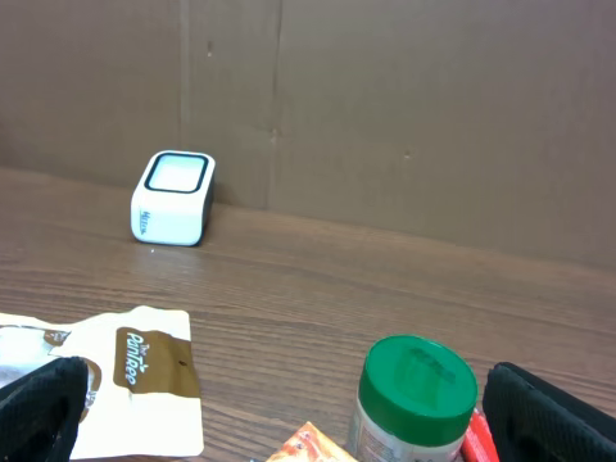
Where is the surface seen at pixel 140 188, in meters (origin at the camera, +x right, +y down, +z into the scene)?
(-0.210, -0.054, 0.511)

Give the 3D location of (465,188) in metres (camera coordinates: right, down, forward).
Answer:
(0.214, -0.059, 0.579)

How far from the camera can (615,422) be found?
67mm

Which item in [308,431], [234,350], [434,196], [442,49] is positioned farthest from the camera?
[434,196]

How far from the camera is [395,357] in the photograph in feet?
0.856

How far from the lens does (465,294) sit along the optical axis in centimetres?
49.1

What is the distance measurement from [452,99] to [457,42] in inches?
2.61

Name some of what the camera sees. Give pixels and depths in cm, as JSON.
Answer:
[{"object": "jar", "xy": [417, 392], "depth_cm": 24.0}]

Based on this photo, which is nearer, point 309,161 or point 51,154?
point 309,161

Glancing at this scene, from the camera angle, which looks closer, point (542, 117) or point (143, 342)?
point (143, 342)

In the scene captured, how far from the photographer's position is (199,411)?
0.301 metres

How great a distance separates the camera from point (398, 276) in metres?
0.512

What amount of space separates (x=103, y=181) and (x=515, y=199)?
644 mm

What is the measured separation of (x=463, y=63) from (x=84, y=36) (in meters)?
0.541

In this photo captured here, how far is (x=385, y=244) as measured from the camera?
0.586 metres

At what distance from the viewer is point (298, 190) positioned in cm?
63.0

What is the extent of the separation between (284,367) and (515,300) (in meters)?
0.294

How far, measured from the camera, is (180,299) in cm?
42.1
